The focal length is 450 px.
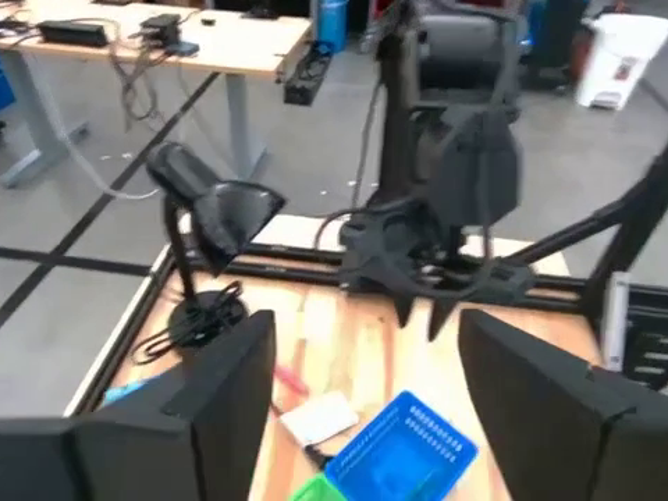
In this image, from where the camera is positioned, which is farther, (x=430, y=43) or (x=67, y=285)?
(x=67, y=285)

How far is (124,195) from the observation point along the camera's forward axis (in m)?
2.452

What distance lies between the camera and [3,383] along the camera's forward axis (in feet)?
5.142

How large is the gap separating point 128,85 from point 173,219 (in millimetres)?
1633

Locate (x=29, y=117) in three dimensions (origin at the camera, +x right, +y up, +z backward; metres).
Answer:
(-1.749, 0.764, -2.559)

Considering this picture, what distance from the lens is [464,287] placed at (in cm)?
37.9

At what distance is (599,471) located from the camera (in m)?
0.061

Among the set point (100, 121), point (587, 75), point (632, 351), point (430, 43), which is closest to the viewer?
point (430, 43)

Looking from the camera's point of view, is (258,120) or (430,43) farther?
(258,120)

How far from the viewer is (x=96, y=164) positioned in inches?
105.12

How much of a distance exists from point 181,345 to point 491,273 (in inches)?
18.88

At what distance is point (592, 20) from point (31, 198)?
4.118 metres

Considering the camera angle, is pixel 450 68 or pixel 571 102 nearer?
pixel 450 68

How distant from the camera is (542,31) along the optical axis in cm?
377.3

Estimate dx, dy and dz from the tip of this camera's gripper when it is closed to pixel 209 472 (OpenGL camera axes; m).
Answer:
(-0.027, -0.011, 0.047)

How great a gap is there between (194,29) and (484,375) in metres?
2.371

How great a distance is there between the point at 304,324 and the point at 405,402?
0.718 ft

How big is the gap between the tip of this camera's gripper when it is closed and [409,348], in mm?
620

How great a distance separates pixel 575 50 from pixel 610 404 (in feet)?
15.118

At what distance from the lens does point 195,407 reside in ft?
0.199

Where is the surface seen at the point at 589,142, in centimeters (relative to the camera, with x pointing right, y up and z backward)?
(184.4, 77.8, -325.1)

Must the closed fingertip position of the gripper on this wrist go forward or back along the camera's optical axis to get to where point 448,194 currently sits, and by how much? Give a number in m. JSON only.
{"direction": "forward", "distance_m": 0.190}

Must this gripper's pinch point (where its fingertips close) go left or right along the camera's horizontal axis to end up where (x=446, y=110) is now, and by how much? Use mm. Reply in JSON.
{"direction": "right", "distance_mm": 72}

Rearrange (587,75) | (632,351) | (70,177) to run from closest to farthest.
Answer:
(632,351)
(70,177)
(587,75)

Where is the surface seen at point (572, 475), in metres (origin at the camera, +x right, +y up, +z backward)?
(0.035, -0.033, -0.066)

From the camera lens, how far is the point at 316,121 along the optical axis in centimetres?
325.6

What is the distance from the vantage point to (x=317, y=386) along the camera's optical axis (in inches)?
25.50
